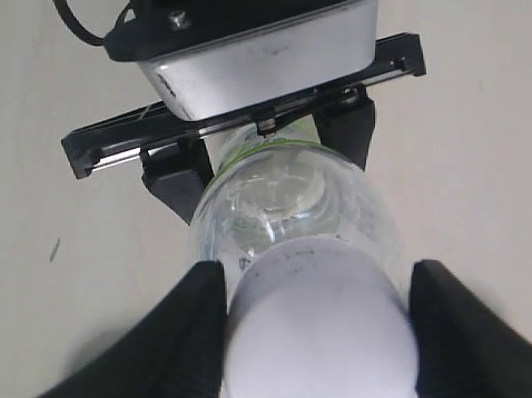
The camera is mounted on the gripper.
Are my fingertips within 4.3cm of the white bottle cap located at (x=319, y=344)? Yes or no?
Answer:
yes
